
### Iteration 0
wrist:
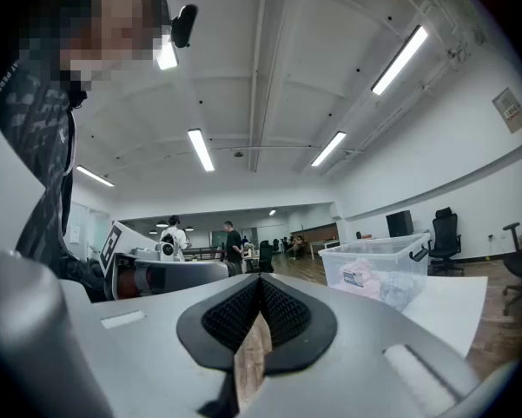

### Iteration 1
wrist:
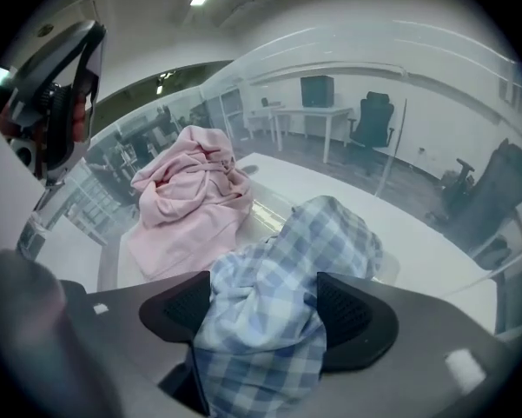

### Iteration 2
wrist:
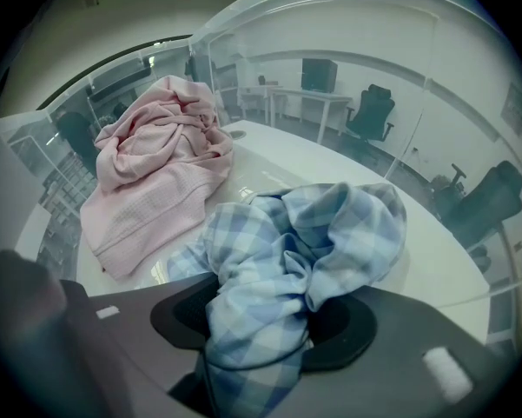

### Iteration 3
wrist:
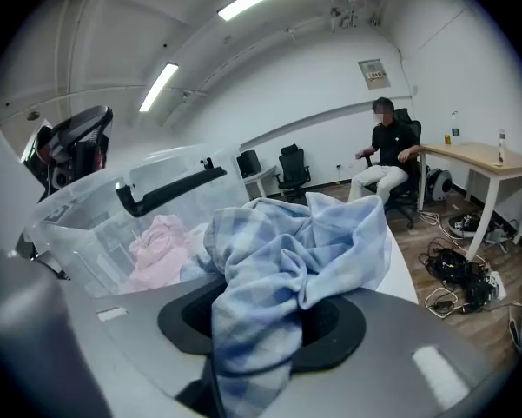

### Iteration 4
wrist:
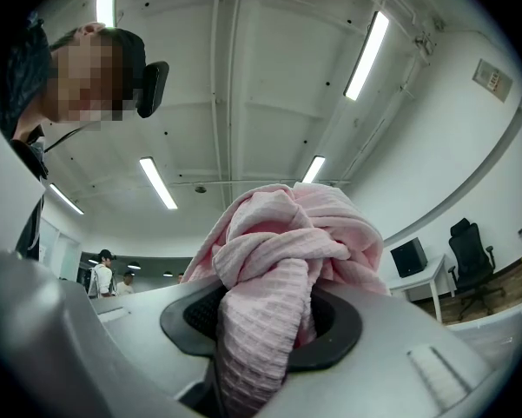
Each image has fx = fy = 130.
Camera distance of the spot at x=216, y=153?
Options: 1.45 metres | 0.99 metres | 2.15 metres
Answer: 2.15 metres
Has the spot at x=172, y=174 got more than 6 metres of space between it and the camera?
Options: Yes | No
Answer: No
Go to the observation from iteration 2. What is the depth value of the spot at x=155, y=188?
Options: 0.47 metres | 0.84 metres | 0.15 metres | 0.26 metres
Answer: 0.15 metres
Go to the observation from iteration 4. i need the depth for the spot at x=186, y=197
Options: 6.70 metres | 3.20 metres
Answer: 3.20 metres
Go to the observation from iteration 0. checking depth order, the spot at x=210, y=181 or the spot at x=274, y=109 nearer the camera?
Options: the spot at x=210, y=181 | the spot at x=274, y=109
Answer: the spot at x=274, y=109
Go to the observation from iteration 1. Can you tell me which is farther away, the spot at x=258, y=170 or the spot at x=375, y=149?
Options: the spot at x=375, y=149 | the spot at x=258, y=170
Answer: the spot at x=375, y=149
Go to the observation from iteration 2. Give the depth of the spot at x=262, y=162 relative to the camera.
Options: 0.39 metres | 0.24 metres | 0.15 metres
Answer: 0.24 metres
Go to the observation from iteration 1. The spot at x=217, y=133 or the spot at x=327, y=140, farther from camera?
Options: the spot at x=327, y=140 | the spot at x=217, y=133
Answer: the spot at x=327, y=140
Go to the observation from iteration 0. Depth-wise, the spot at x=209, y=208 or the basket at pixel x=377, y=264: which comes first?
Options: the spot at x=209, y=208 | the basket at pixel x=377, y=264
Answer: the basket at pixel x=377, y=264
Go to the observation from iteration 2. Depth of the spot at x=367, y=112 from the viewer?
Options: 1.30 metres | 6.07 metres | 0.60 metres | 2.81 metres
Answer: 1.30 metres
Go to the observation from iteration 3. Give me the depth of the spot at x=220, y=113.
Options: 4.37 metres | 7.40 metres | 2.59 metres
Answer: 2.59 metres
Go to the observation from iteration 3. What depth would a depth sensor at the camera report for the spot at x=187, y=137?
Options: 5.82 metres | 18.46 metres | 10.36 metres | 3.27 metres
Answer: 3.27 metres
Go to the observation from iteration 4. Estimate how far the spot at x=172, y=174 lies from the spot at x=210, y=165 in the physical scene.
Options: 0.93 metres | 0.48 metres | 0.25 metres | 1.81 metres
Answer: 0.93 metres
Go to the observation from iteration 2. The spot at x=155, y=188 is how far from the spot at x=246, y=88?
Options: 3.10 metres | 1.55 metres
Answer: 3.10 metres
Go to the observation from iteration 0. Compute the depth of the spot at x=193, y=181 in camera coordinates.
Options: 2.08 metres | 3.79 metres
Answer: 3.79 metres
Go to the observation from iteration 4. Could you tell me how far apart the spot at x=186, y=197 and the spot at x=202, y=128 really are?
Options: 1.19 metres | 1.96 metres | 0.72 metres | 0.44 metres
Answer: 1.96 metres
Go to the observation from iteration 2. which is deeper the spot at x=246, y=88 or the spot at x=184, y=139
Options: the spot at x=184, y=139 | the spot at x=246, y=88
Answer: the spot at x=246, y=88
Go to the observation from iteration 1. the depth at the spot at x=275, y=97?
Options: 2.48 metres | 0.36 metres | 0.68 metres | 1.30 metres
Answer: 2.48 metres
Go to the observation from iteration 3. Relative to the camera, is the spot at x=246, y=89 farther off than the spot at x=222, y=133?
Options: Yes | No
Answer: No
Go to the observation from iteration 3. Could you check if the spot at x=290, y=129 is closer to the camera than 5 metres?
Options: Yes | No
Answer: Yes
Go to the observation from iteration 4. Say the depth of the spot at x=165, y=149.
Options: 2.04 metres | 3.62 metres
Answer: 2.04 metres
